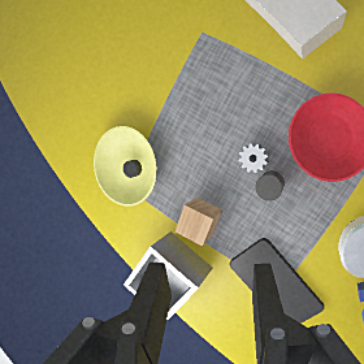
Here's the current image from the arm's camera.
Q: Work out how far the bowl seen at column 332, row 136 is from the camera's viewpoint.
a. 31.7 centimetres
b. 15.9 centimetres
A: a.
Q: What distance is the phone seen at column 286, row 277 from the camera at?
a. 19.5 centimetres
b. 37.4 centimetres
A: b.
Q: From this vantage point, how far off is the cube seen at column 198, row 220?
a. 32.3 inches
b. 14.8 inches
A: b.
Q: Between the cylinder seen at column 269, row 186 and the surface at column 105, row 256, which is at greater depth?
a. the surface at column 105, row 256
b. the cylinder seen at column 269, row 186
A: a.
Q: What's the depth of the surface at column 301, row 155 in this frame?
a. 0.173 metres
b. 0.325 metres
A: b.
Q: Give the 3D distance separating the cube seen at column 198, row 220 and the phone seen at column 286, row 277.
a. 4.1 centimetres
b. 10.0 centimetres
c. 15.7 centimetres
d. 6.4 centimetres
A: c.
